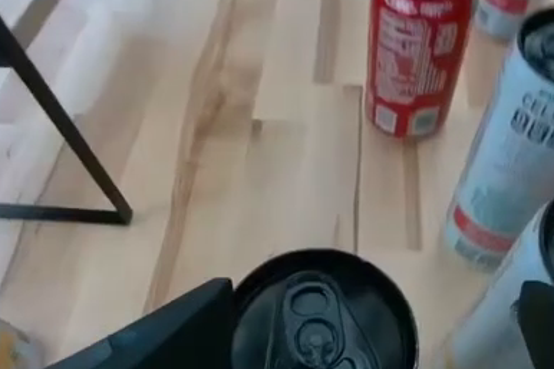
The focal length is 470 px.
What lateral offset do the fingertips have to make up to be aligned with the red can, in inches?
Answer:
1.5 to the right
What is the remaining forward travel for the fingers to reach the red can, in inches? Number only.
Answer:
8.1
